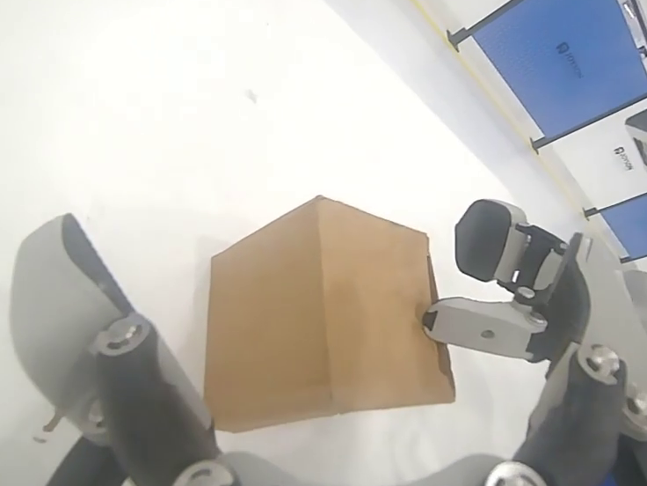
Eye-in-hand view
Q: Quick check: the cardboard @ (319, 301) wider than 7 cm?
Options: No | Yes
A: Yes
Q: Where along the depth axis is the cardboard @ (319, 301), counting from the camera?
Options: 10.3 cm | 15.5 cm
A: 15.5 cm
